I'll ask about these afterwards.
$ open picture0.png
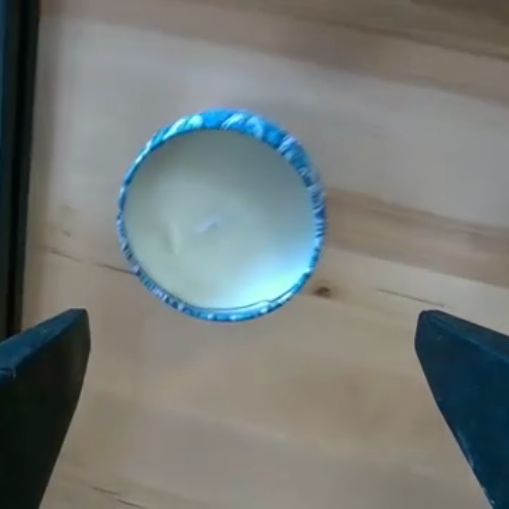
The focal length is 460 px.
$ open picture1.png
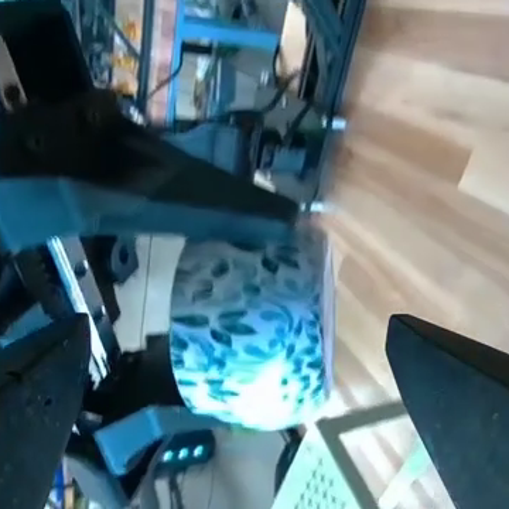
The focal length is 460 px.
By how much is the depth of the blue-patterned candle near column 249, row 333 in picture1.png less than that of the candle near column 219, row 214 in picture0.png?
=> 2.2 cm
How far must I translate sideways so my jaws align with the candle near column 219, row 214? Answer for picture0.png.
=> left: 0.8 cm
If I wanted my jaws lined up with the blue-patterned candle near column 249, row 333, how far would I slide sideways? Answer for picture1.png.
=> left: 0.1 cm
